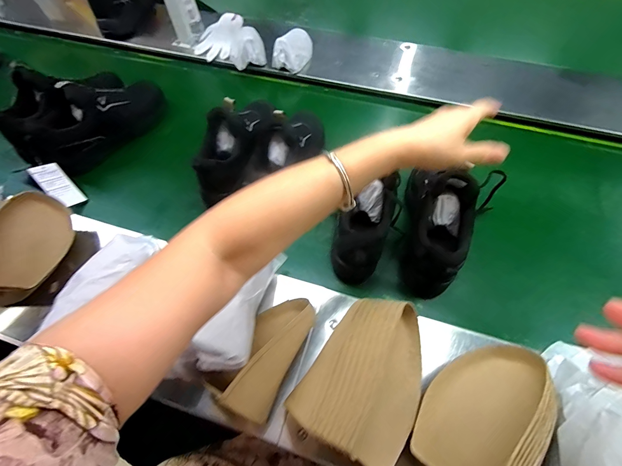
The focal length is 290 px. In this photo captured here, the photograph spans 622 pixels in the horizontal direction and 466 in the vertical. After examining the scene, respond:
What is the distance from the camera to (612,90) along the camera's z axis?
2.580 feet

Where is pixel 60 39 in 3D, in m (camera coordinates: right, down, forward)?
(-0.846, -0.652, 0.991)

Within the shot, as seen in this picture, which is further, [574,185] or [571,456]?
[574,185]

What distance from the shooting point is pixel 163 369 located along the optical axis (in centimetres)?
21.7

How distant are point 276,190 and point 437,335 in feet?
1.216

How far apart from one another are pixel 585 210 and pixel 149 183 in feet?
3.190

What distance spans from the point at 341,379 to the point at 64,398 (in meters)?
0.268

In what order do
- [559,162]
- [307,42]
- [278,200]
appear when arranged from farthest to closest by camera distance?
[307,42] → [559,162] → [278,200]

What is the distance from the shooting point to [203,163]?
1.700 ft

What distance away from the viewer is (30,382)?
15.7 cm

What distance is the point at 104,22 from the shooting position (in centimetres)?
87.0

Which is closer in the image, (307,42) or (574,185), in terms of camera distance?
(574,185)

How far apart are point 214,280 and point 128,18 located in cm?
108.3

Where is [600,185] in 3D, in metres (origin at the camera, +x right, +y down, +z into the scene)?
(0.638, -0.104, 0.648)

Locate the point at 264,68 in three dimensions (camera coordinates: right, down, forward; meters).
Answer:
(-0.130, -0.460, 0.821)

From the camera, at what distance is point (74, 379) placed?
16.8cm

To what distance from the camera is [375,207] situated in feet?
1.720

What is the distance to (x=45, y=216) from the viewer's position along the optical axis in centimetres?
53.2

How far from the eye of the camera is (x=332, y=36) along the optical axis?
0.911 m

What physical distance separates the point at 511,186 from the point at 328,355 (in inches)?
22.29

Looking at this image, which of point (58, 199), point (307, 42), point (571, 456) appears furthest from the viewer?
point (307, 42)

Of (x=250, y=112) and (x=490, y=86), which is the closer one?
(x=250, y=112)

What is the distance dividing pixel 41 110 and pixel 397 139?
2.440ft
